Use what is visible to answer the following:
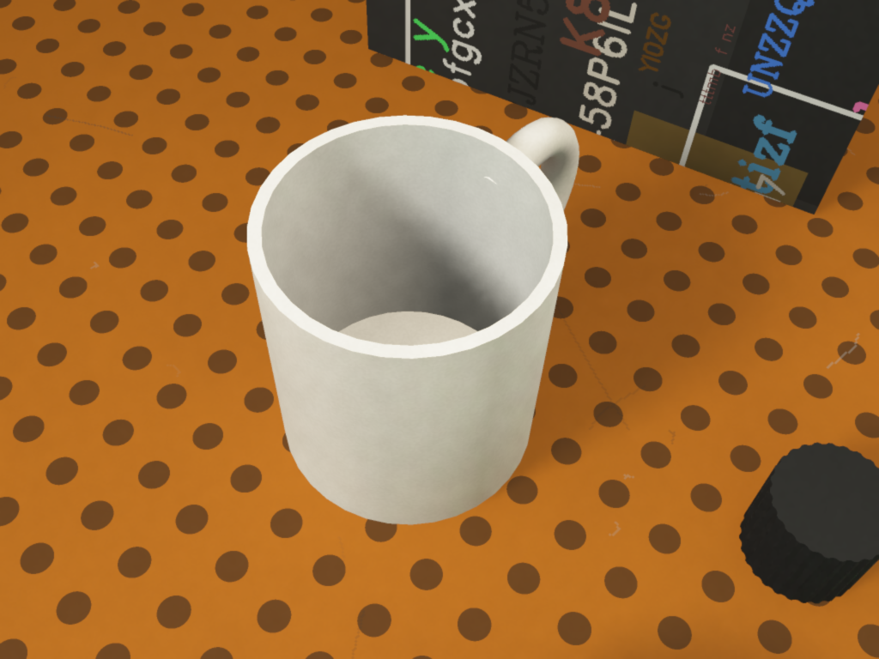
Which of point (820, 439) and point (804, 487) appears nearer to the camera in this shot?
point (804, 487)

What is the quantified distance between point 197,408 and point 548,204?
0.117 m

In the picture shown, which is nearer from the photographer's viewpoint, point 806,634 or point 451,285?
point 806,634

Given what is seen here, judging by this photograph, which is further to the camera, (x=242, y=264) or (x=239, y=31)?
(x=239, y=31)

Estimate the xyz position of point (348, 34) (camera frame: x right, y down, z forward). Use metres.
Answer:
(-0.033, -0.109, 0.366)

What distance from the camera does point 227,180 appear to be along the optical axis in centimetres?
32.1

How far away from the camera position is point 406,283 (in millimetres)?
277

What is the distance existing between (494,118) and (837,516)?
0.178m

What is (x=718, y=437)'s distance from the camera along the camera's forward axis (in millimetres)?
270

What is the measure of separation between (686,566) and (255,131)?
7.77 inches

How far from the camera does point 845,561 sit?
0.732 ft

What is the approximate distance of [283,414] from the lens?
0.247 meters

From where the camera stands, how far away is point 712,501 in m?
0.259

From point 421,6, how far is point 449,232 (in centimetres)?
11.3

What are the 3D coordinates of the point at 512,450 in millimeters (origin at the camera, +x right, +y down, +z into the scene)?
(18, 30, 248)

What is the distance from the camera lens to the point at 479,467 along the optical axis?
238 mm

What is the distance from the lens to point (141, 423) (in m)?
0.268
